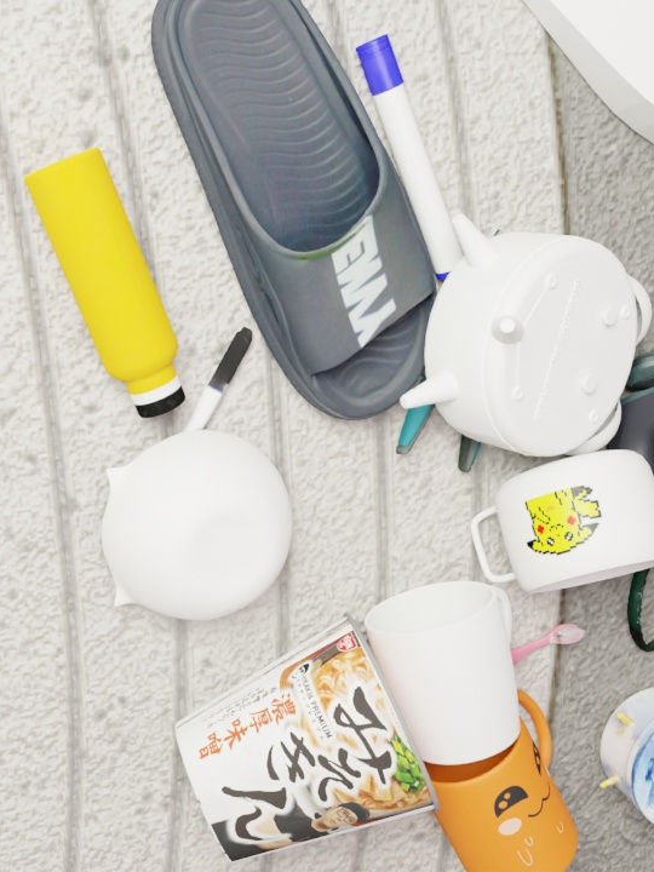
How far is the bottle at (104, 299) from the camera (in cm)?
59.9
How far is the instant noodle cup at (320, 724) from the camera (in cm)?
65.7
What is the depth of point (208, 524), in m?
0.608
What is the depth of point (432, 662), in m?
0.648
